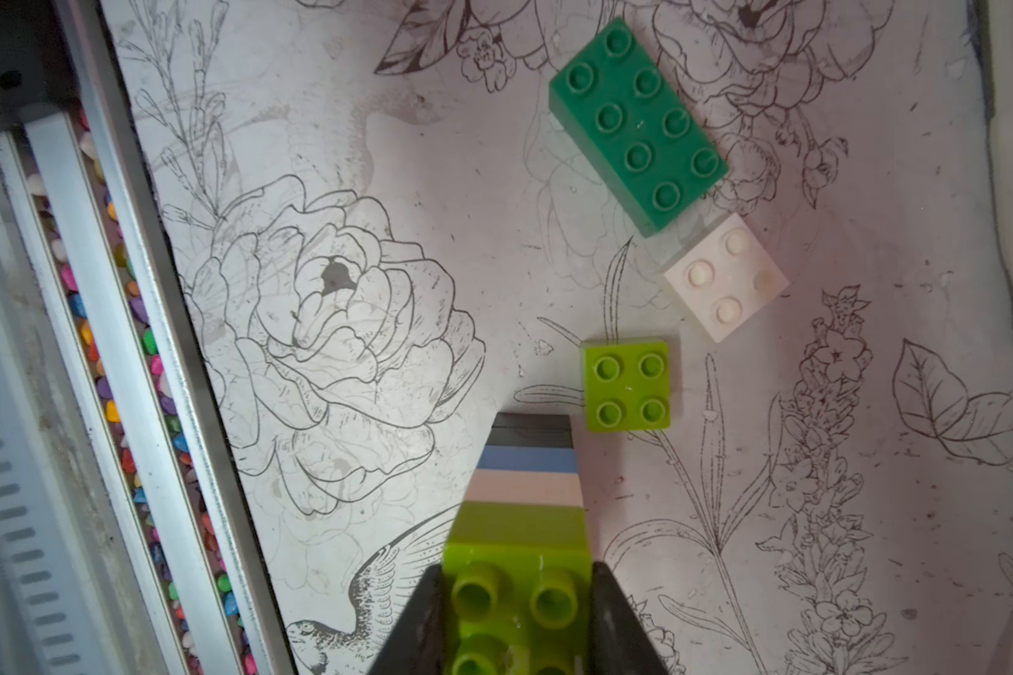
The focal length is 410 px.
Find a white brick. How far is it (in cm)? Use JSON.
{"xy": [724, 283], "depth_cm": 14.9}
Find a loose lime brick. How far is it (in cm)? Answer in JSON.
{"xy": [626, 385], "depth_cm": 15.6}
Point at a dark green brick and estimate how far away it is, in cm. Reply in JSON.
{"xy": [636, 126], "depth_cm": 14.4}
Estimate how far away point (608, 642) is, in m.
0.072
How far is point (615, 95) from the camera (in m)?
0.143
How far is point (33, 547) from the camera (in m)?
0.204
